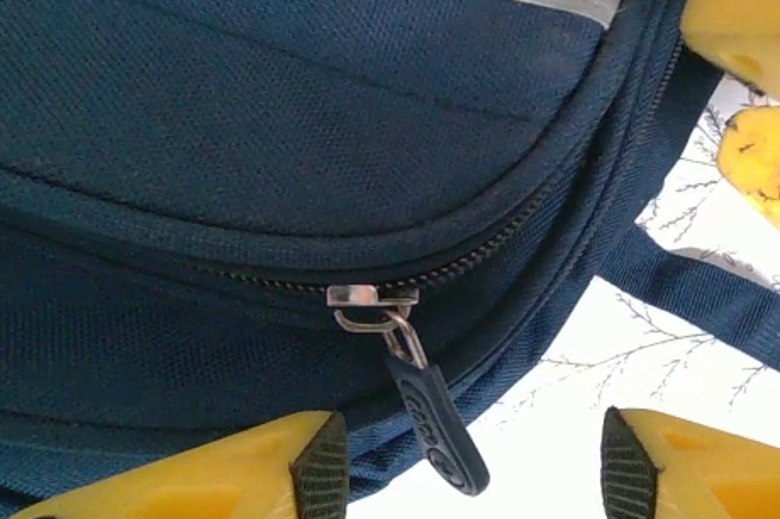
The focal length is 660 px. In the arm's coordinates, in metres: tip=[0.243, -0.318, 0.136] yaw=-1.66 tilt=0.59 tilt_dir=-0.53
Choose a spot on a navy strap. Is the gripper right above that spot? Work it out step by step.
Navy strap: pixel (738, 316)
Going straight down, the gripper lands at: (454, 418)
Gap right in the picture ≈ 0.130 m
Gap up in the picture ≈ 0.001 m
Picture right, in the arm's axes = (cos(yaw), sin(yaw)) = (cos(-1.66), sin(-1.66)) = (-0.089, -0.996)
Picture up, in the arm's axes = (-sin(yaw), cos(yaw)) = (0.996, -0.089)
Move = gap right · picture right + gap up · picture up = 0.130 · (-0.089, -0.996) + 0.001 · (0.996, -0.089) = (-0.011, -0.130) m
Goal = tip + move = (0.243, -0.318) + (-0.011, -0.130) = (0.232, -0.448) m
Length of the move = √((-0.011)² + (-0.130)²) = 0.130 m
Lined up (within 0.02 m)? 0.130 ≥ 0.02, so no
